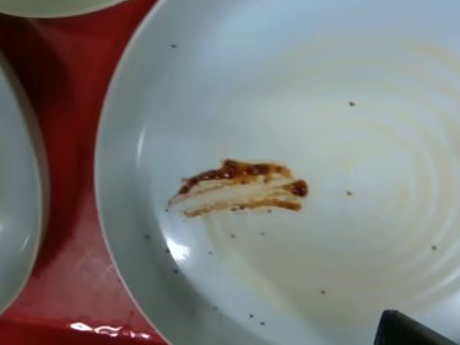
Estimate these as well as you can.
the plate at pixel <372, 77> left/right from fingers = 65 mm right.
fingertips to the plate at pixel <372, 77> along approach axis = 69 mm.
